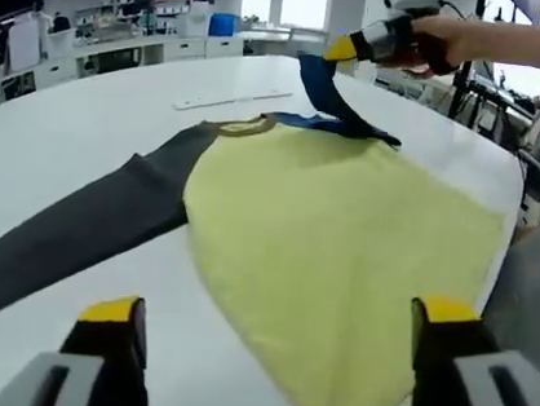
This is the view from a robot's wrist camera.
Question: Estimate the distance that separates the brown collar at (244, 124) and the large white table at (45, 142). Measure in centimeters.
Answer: 39.1

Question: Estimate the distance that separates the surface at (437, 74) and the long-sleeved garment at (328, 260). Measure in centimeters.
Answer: 30.7

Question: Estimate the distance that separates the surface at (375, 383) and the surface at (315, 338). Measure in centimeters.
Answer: 5.7

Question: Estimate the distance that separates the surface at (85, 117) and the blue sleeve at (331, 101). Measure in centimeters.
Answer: 50.2

